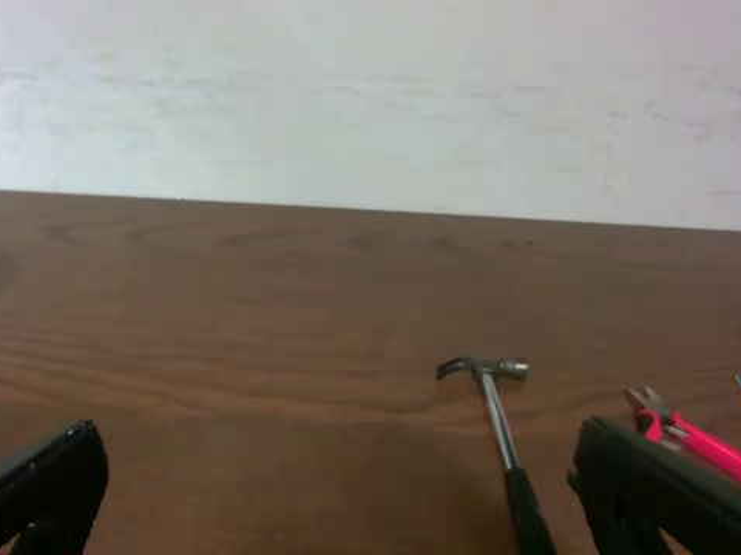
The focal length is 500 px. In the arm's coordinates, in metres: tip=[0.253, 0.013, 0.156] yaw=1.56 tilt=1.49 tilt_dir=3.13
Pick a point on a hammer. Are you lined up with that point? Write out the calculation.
Hammer: at (502, 432)
Spot straight below the gripper: below the image
Offset right in the image ≈ 0.107 m
Offset up in the image ≈ 0.157 m
Image right, in the arm's axes = (cos(yaw), sin(yaw)) = (cos(1.56), sin(1.56)) = (0.011, 1.000)
Image up, in the arm's axes = (-sin(yaw), cos(yaw)) = (-1.000, 0.011)
Move = offset right × image right + offset up × image up = 0.107 × (0.011, 1.000) + 0.157 × (-1.000, 0.011) = (-0.156, 0.109) m
Target = tip + move = (0.253, 0.013) + (-0.156, 0.109) = (0.097, 0.122) m
Distance to move = √((-0.156)² + 0.109²) = 0.190 m
Lined up (within 0.02 m)? 0.190 ≥ 0.02, so no
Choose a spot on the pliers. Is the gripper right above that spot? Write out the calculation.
Pliers: at (706, 440)
Spot straight below the gripper: below the image
Offset right in the image ≈ 0.233 m
Offset up in the image ≈ 0.154 m
Image right, in the arm's axes = (cos(yaw), sin(yaw)) = (cos(1.56), sin(1.56)) = (0.011, 1.000)
Image up, in the arm's axes = (-sin(yaw), cos(yaw)) = (-1.000, 0.011)
Move = offset right × image right + offset up × image up = 0.233 × (0.011, 1.000) + 0.154 × (-1.000, 0.011) = (-0.151, 0.235) m
Target = tip + move = (0.253, 0.013) + (-0.151, 0.235) = (0.102, 0.248) m
Distance to move = √((-0.151)² + 0.235²) = 0.279 m
Lined up (within 0.02 m)? 0.279 ≥ 0.02, so no
